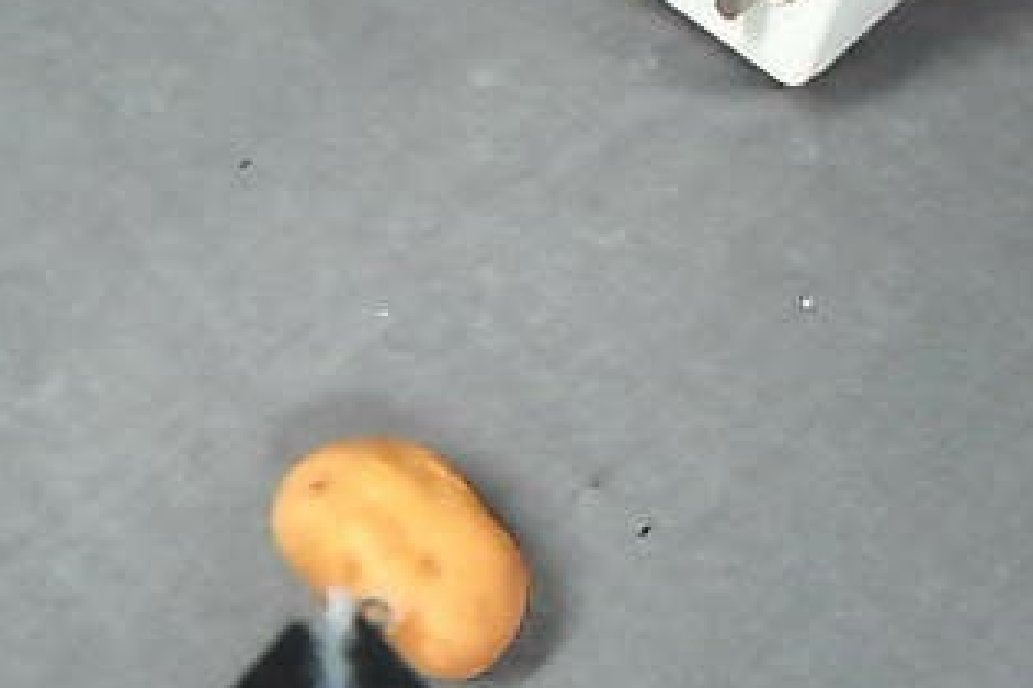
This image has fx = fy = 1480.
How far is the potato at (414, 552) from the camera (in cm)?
47.6
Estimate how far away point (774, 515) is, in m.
0.52
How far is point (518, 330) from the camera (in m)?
0.56
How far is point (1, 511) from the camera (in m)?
0.53
